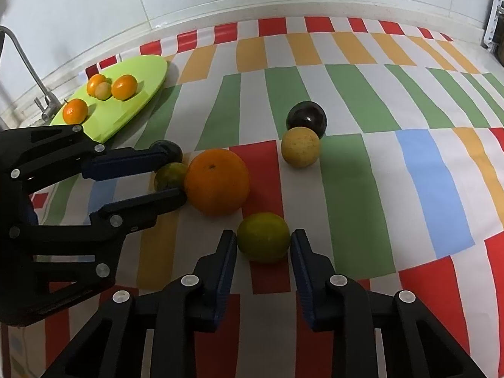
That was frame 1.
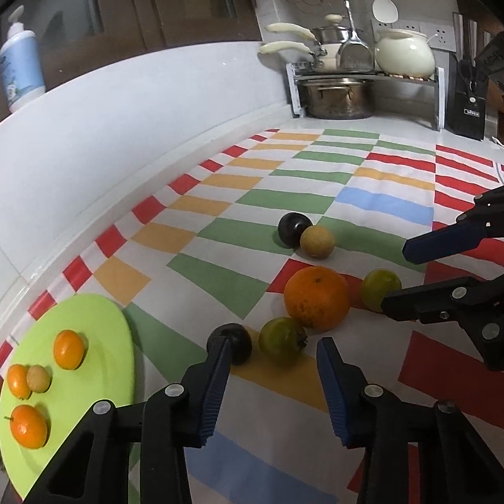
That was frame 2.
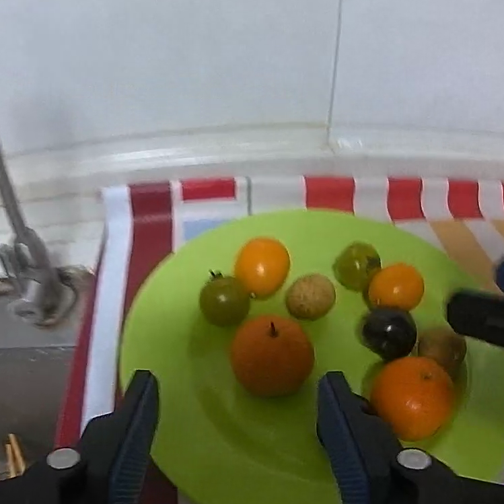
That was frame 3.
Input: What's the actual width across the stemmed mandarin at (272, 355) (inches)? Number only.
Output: 1.5
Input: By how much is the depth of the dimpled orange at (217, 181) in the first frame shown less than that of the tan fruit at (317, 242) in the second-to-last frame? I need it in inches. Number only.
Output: 2.6
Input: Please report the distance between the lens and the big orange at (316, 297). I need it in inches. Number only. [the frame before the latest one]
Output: 5.5
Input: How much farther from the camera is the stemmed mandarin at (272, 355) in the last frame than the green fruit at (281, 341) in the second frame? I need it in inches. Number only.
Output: 1.8
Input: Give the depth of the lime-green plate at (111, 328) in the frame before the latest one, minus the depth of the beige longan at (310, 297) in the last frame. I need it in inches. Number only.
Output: -2.1
